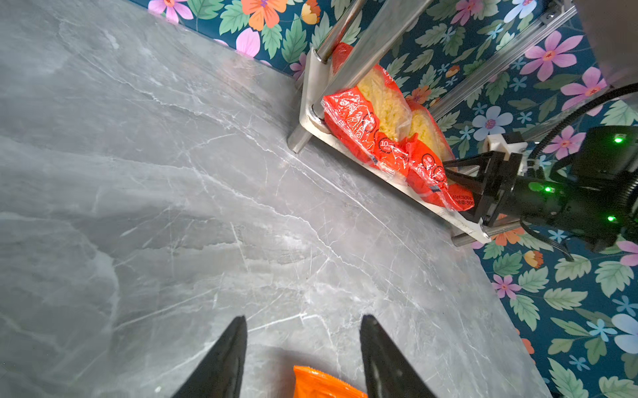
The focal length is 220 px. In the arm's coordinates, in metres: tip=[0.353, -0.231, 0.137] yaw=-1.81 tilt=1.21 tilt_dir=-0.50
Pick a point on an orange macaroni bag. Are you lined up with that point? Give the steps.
Orange macaroni bag: at (315, 384)
Spot straight below the gripper: (216, 357)
Offset right in the image ~ 0.074 m
Offset up in the image ~ -0.017 m
Image right, in the arm's axes = (cos(yaw), sin(yaw)) = (cos(-1.81), sin(-1.81)) = (-0.237, -0.972)
Image up, in the arm's axes = (-sin(yaw), cos(yaw)) = (0.972, -0.237)
Move = offset right * image right + offset up * image up = 0.074 * (-0.237, -0.972) + (-0.017) * (0.972, -0.237) = (-0.034, -0.068) m
Target = tip + move = (0.353, -0.231) + (-0.034, -0.068) = (0.319, -0.299) m
Distance to move = sqrt((-0.034)**2 + (-0.068)**2) = 0.076 m
Lined up (within 0.02 m)? 0.076 >= 0.02, so no
